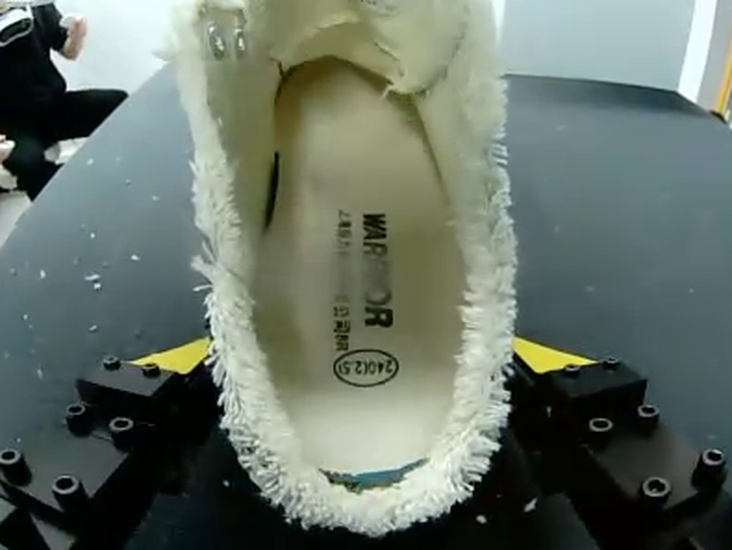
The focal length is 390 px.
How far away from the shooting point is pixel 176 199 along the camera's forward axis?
19.8cm

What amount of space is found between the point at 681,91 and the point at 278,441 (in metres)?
0.61

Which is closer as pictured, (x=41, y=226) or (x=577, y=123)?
(x=41, y=226)

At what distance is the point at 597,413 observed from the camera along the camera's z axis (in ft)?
0.23

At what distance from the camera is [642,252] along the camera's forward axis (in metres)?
0.16

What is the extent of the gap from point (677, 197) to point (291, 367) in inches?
9.86

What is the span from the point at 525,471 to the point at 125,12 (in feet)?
5.82

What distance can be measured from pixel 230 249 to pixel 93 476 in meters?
0.06

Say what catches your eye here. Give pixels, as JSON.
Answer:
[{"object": "insole", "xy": [354, 267]}]

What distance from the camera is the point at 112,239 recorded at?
17.3 centimetres

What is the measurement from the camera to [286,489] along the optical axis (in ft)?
0.26

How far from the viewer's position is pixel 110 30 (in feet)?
3.67

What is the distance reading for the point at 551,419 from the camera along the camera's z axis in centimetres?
7.6

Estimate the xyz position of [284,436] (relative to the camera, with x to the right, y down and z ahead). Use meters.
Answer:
(-0.018, 0.038, 0.084)

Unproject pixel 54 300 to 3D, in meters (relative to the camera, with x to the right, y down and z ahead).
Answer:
(-0.147, 0.020, 0.144)

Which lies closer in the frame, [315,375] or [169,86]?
[315,375]

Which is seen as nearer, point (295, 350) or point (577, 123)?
point (295, 350)

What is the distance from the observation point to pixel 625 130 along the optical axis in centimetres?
26.1
